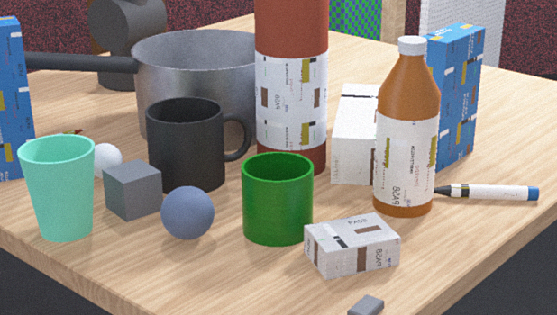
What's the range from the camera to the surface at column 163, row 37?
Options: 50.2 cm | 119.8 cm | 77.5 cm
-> 119.8 cm
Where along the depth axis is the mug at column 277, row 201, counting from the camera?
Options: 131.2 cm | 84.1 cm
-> 84.1 cm
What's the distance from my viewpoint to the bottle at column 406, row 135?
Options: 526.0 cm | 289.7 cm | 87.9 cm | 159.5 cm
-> 87.9 cm
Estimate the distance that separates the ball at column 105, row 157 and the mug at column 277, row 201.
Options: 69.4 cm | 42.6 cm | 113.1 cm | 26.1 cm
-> 26.1 cm
